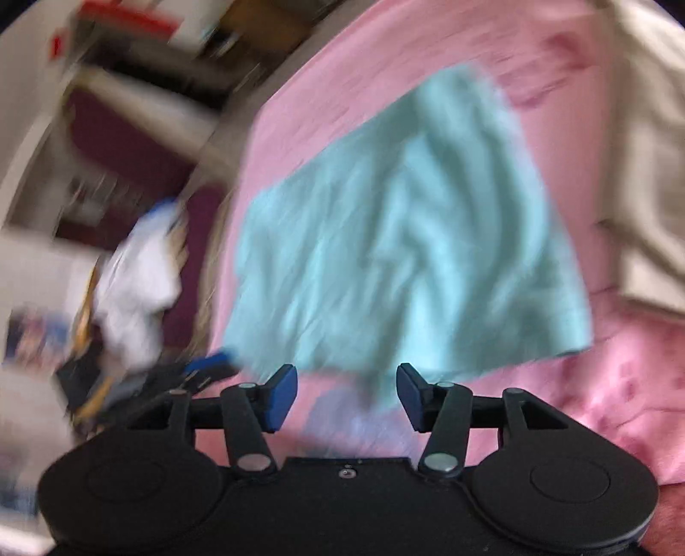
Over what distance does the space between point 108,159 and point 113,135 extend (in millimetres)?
121

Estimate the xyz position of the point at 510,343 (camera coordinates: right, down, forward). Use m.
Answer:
(0.084, 0.024, 0.153)

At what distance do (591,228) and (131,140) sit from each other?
83.2 cm

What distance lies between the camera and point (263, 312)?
1.130ft

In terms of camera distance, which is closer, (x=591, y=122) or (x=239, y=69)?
(x=591, y=122)

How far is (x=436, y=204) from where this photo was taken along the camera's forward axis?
206mm

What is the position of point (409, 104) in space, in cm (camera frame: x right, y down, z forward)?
(5.3, -17.0, 24.2)

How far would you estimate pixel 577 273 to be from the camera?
13.2 centimetres

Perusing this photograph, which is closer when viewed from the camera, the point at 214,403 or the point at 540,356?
the point at 214,403

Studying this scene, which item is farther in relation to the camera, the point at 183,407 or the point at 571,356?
the point at 571,356

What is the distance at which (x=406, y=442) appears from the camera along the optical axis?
185 millimetres

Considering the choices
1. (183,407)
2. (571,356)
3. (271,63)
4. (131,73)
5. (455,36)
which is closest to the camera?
(183,407)

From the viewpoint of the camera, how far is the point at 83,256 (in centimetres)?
254.9

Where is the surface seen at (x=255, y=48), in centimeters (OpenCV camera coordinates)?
(-69.7, -183.5, 175.2)

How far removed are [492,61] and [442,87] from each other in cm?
5.2

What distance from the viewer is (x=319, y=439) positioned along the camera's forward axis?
241mm

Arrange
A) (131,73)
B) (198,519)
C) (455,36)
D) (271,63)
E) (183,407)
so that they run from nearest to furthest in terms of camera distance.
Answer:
(198,519) < (183,407) < (455,36) < (271,63) < (131,73)

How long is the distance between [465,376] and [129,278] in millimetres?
570

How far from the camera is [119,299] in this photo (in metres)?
0.488

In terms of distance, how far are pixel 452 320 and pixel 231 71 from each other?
108.92 inches

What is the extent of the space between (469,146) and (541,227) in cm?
8.0

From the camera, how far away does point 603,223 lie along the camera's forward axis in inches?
4.81

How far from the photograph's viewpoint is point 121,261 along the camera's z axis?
496 mm
